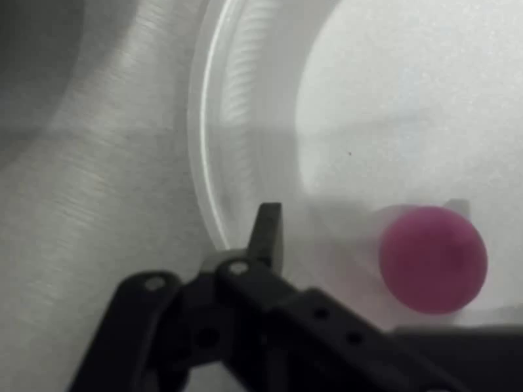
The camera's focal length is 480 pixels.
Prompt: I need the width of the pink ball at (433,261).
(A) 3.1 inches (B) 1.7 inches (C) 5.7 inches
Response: (B) 1.7 inches

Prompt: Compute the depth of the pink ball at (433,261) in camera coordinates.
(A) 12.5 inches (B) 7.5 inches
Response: (B) 7.5 inches

